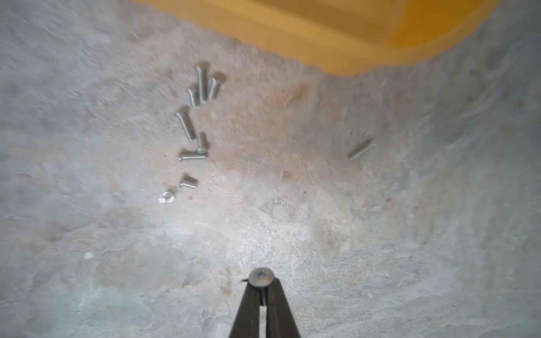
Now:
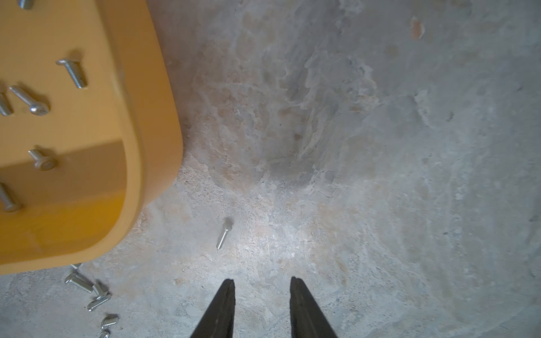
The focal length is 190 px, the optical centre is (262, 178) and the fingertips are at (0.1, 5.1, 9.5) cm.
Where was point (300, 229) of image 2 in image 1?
[421, 179]
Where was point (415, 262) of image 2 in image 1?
[483, 250]
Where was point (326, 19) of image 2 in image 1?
out of view
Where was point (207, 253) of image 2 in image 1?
[332, 160]
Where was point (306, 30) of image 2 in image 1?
out of view
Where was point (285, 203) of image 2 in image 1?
[425, 150]
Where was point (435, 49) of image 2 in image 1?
out of view
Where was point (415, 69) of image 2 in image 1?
out of view
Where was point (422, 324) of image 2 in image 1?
[456, 305]
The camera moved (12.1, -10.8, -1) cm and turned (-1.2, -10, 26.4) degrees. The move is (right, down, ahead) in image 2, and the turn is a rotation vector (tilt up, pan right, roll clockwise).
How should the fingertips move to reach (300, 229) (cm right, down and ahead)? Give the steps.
Match in image 1: (421, 179)
Lens distortion: small
Without the rotation = (421, 179) rotated by (1.2, 10, -26.4) degrees = (466, 82)
Shift in x = 466 - 300 = 166 px
Pixels from centre = 466 - 262 = 204 px
Depth = (focal length × move right - pixels from centre × move ahead) / shift = (190 × 12.1 - 204 × (-1)) / 166 = (2299 - (-204)) / 166 = 2503 / 166 = 15.1 cm
Right of the camera ≈ 3.0 cm
Down from the camera ≈ 3.8 cm
From the fingertips = (right, down, depth) - fingertips = (3.0, 3.8, 15.1) - (0.1, 5.1, 9.5) = (2.9, -1.3, 5.6) cm
Between the fingers? no
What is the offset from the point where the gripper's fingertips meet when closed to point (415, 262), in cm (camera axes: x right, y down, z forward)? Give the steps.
Match in image 1: (483, 250)
Lens distortion: small
Without the rotation = (483, 250) rotated by (1.2, 10, -26.4) degrees = (593, 121)
Shift in x = 593 - 415 = 178 px
Pixels from centre = 593 - 262 = 331 px
Depth = (focal length × move right - pixels from centre × move ahead) / shift = (190 × 12.1 - 331 × (-1)) / 178 = (2299 - (-331)) / 178 = 2630 / 178 = 14.8 cm
Right of the camera ≈ 12.0 cm
Down from the camera ≈ 6.1 cm
From the fingertips = (right, down, depth) - fingertips = (12.0, 6.1, 14.8) - (0.1, 5.1, 9.5) = (11.9, 1.0, 5.3) cm
Between the fingers? no
